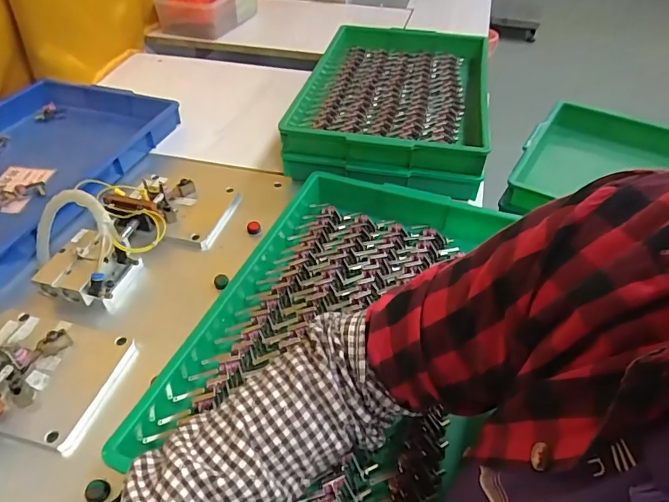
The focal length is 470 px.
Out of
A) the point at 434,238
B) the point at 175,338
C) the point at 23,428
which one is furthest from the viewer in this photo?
the point at 434,238

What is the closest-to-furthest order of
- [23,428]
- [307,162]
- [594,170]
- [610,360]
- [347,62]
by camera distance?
[610,360]
[23,428]
[307,162]
[594,170]
[347,62]

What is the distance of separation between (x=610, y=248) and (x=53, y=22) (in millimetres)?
990

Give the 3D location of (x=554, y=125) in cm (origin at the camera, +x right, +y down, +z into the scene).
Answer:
(36.0, -20.6, 76.8)

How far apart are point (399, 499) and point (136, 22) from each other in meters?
1.115

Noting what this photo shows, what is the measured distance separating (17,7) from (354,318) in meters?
0.843

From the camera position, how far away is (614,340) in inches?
7.88

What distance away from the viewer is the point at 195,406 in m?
0.421

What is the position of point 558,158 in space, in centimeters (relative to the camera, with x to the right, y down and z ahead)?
(35.7, -14.8, 74.9)

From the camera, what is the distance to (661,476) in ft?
0.520

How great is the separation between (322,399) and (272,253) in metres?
0.255

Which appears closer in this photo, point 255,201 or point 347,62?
point 255,201

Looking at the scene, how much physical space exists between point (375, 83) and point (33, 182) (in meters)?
0.551

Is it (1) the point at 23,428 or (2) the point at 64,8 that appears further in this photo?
(2) the point at 64,8

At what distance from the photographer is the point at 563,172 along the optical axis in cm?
74.4

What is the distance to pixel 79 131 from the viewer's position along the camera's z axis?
80.4 centimetres

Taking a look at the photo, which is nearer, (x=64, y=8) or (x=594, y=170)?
(x=594, y=170)

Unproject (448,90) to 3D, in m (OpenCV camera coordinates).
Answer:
(0.190, -0.266, 0.779)

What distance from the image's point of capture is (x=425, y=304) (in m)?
0.301

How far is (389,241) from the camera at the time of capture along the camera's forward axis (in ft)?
1.882

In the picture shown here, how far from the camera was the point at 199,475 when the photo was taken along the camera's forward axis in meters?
0.292

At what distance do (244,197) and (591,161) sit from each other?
55.0 centimetres

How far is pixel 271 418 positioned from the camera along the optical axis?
317mm
